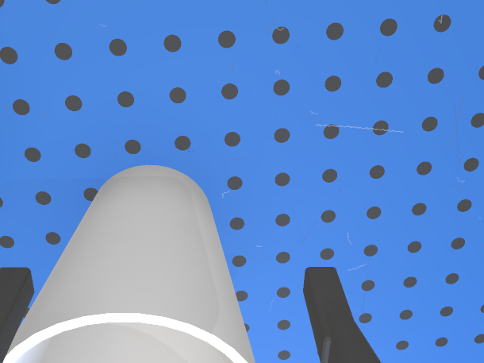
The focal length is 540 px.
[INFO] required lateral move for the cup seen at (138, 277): Left.
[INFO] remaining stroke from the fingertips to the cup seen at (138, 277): 1.5 cm.
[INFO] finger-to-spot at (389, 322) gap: 19.7 cm.
